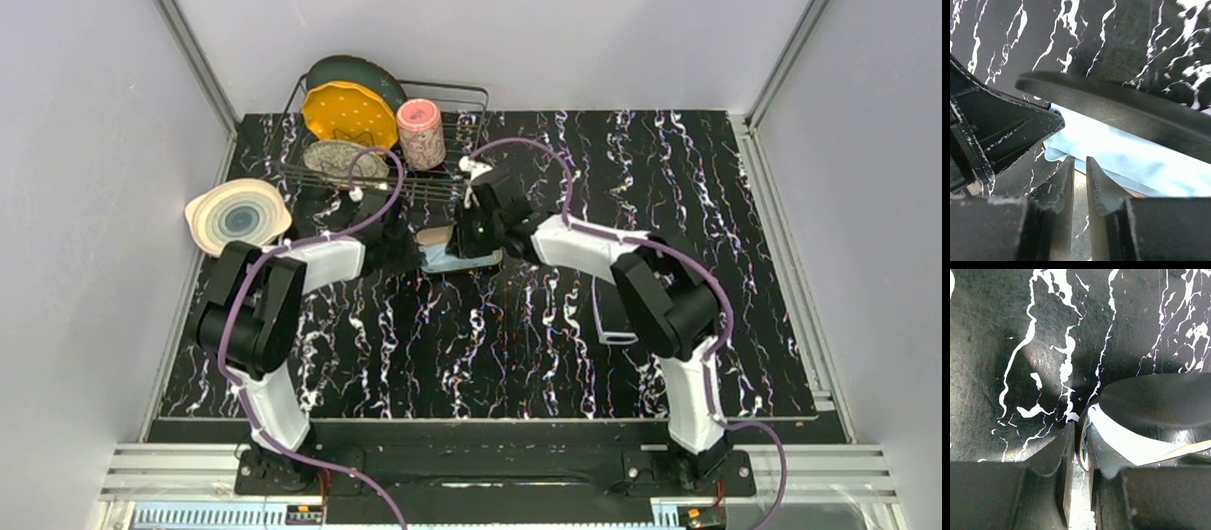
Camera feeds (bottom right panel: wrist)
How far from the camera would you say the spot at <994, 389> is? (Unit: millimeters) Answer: 123 millimeters.
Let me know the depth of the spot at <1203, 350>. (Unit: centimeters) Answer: 18.4 centimeters.
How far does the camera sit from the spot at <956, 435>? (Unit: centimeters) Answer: 12.2 centimeters.
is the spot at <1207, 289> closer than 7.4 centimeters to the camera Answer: No.
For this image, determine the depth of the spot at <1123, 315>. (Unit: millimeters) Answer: 142 millimeters.
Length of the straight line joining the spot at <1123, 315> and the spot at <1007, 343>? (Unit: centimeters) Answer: 7.7 centimeters.
